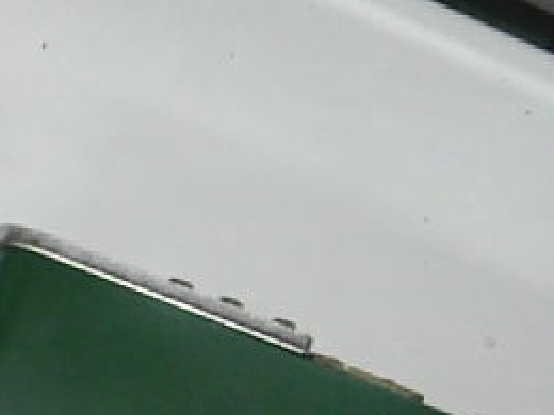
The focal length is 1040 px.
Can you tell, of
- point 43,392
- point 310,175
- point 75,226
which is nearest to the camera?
point 43,392

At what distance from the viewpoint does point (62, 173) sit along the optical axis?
1.069 feet

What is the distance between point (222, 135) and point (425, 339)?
3.72 inches

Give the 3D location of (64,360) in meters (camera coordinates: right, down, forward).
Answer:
(-0.049, 0.035, 0.241)

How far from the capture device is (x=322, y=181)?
0.349 m

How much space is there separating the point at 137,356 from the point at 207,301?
22mm

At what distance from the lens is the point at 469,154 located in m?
0.369

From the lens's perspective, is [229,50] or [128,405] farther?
[229,50]

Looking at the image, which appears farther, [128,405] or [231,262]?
[231,262]

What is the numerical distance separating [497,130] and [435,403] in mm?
104

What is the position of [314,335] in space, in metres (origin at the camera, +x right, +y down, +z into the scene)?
(0.012, 0.041, 0.330)

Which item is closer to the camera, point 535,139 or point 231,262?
point 231,262

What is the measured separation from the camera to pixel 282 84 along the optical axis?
0.358m

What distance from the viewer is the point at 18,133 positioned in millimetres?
327

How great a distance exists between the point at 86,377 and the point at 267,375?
43 mm

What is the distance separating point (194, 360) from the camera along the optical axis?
0.818 feet

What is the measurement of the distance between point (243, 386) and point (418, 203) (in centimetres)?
12.8

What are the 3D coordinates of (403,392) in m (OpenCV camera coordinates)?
(0.032, 0.047, 0.262)

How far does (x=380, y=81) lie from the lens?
36.9 centimetres

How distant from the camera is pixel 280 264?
33.5 cm

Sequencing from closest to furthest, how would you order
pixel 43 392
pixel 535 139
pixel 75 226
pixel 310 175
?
pixel 43 392 < pixel 75 226 < pixel 310 175 < pixel 535 139

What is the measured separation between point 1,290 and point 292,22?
16.4 centimetres

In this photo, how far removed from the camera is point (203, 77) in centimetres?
35.1
